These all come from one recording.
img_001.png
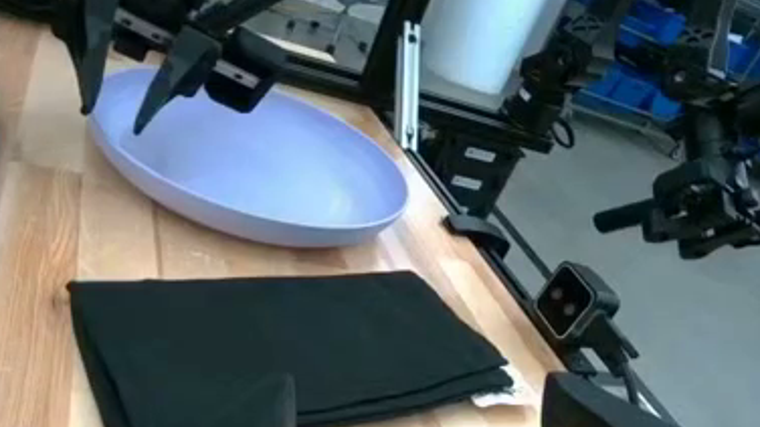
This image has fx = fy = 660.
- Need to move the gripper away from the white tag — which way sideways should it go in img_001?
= left
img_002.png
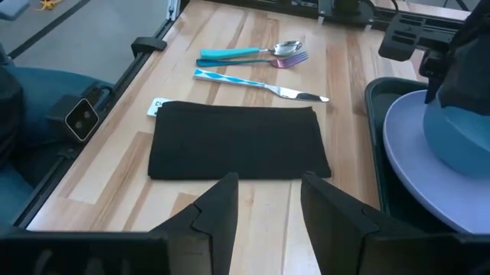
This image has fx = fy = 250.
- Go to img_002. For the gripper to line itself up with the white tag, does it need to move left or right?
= left
